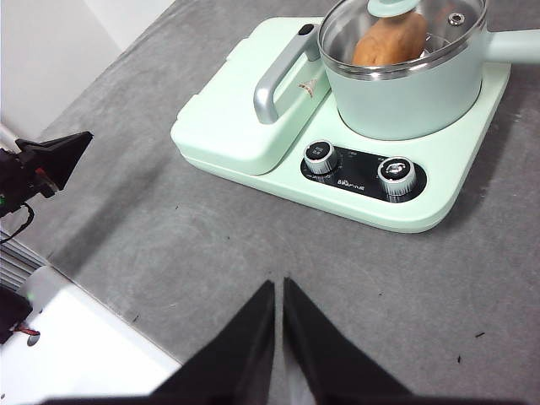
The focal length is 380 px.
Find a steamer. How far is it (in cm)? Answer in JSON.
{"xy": [405, 97], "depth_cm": 34.6}
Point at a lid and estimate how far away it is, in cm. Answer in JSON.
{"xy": [403, 35], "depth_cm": 36.1}
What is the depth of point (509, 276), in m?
0.334
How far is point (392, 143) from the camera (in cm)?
39.5
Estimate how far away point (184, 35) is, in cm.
84.9
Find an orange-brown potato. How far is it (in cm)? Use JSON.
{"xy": [388, 43], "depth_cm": 36.1}
